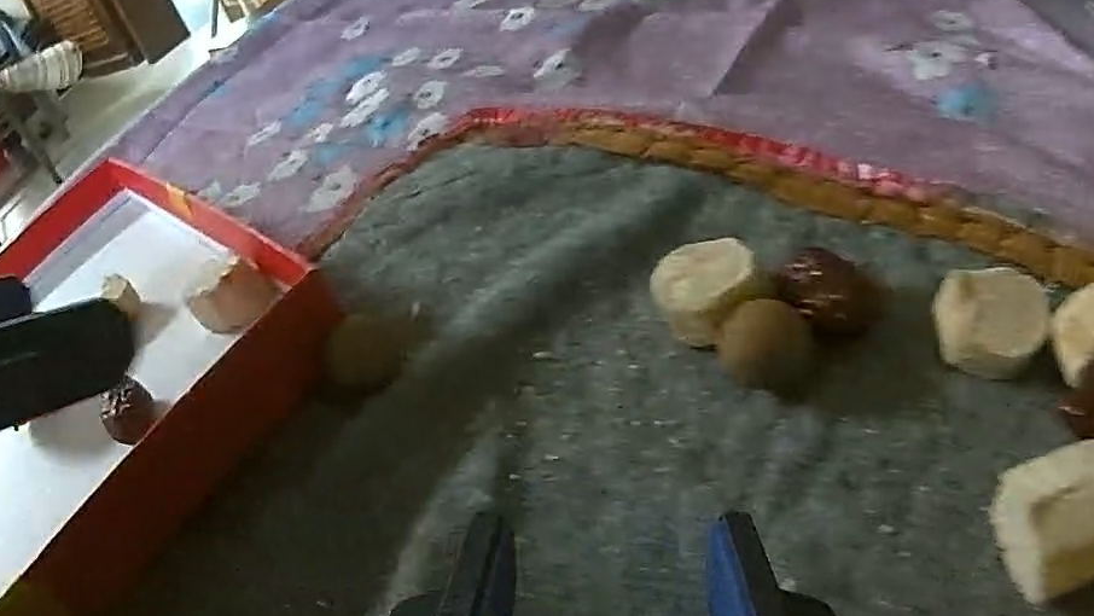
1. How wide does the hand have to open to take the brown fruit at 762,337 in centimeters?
2.3 cm
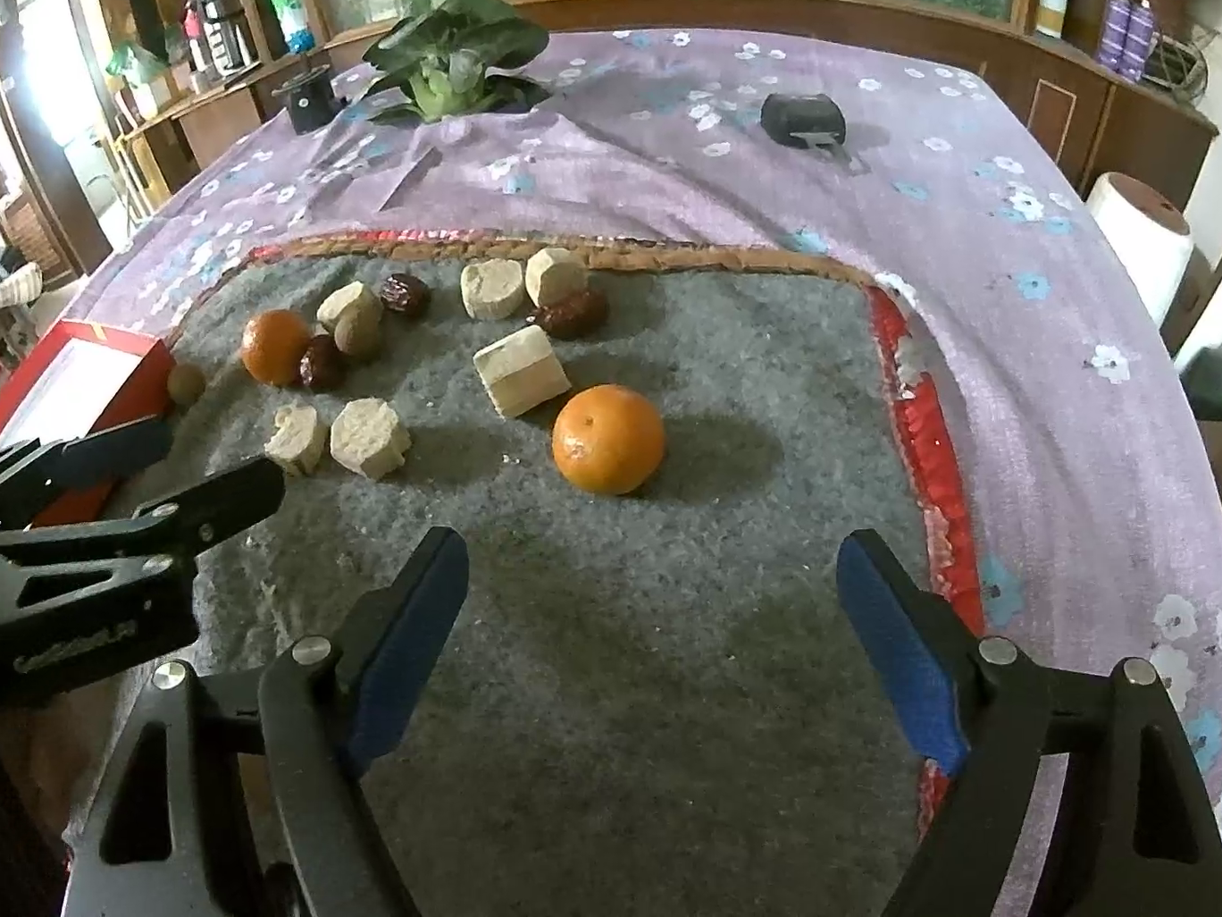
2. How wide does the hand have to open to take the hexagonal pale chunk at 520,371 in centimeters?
2.6 cm
